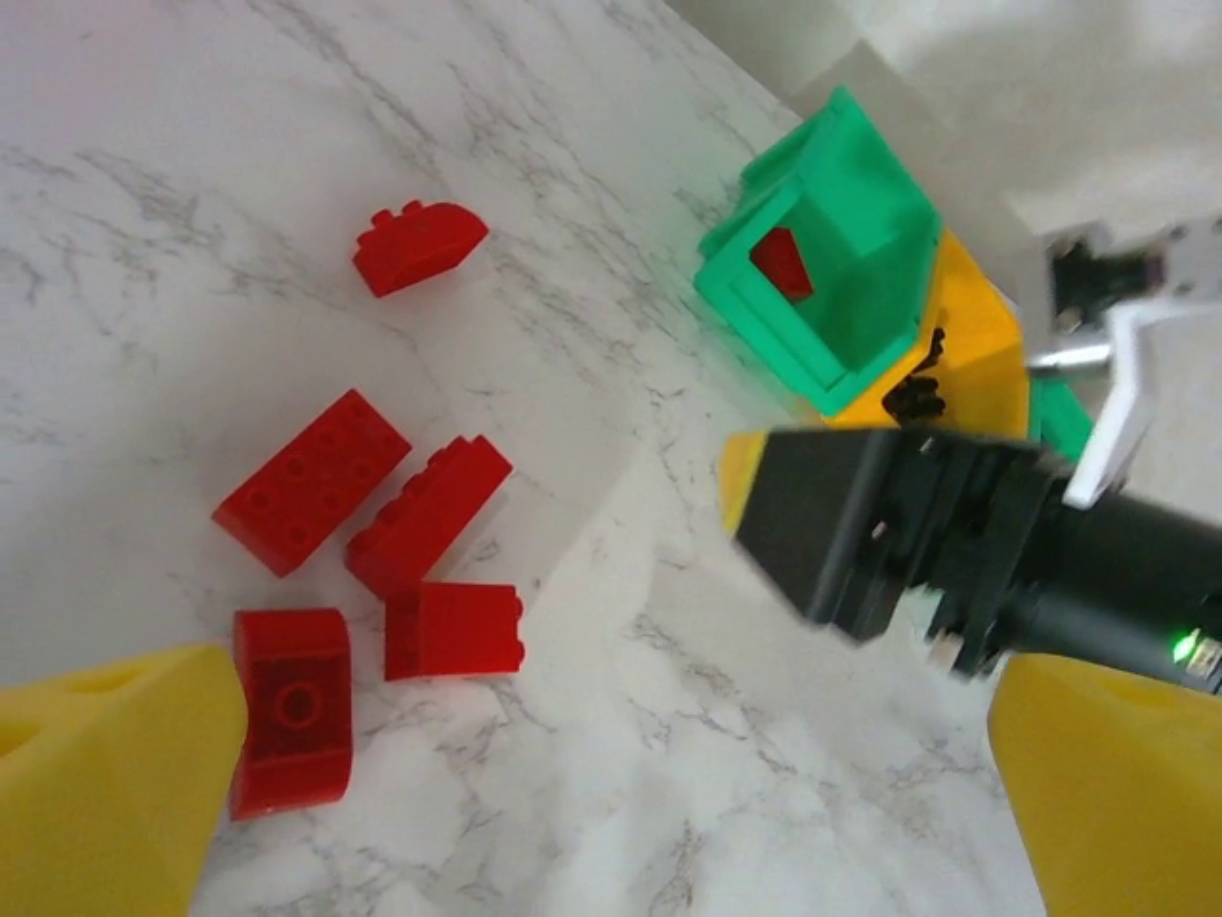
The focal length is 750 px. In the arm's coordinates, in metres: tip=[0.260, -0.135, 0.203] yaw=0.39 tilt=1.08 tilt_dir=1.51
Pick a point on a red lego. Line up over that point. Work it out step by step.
Red lego: pixel (281, 514)
Going straight down, the gripper lands at: (231, 733)
Gap right in the image ≈ -0.002 m
Gap up in the image ≈ 0.067 m
Image right, in the arm's axes = (cos(yaw), sin(yaw)) = (cos(0.39), sin(0.39)) = (0.925, 0.380)
Image up, in the arm's axes = (-sin(yaw), cos(yaw)) = (-0.380, 0.925)
Move = gap right × image right + gap up × image up = -0.002 × (0.925, 0.380) + 0.067 × (-0.380, 0.925) = (-0.027, 0.061) m
Goal = tip + move = (0.260, -0.135) + (-0.027, 0.061) = (0.233, -0.074) m
Distance to move = √((-0.027)² + 0.061²) = 0.067 m
Lined up before moving (within 0.02 m)? 0.067 ≥ 0.02, so no
